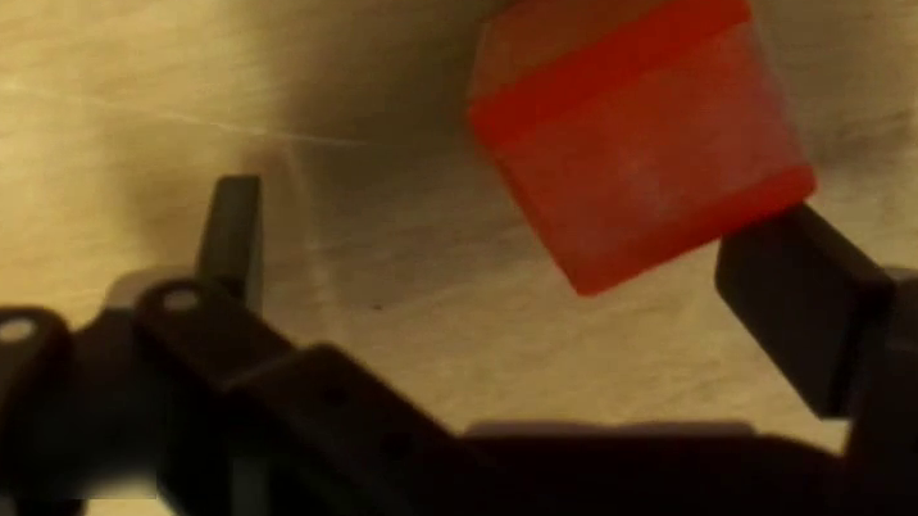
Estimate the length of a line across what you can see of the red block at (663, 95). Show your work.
True span ≈ 3.8 cm
Opposite edges: (500, 169), (760, 53)
Span in pixels = √((760 - 500)² + (169 - 53)²) = 285 px
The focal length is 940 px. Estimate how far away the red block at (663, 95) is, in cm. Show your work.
Depth = focal length · true span / span in pixels = 940 · 3.8 / 285 = 12.5 cm
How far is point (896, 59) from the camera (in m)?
0.16
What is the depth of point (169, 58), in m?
0.17
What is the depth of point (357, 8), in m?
0.16
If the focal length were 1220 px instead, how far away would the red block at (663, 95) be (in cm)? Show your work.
Depth = focal length · true span / span in pixels = 1220 · 3.8 / 285 = 16.3 cm
